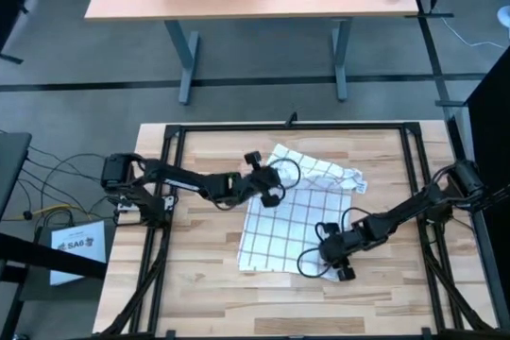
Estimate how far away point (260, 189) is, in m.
0.796
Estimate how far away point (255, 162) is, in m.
0.914
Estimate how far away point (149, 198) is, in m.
0.859
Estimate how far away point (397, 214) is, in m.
0.741
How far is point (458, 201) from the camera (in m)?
0.666
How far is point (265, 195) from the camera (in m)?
0.953
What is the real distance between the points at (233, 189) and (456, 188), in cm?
55.0
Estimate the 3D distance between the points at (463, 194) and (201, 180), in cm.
62.5
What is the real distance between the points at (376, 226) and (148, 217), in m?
0.659
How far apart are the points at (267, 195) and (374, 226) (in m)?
0.342
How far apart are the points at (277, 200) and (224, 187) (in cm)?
19.7
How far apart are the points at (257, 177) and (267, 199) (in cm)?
15.7
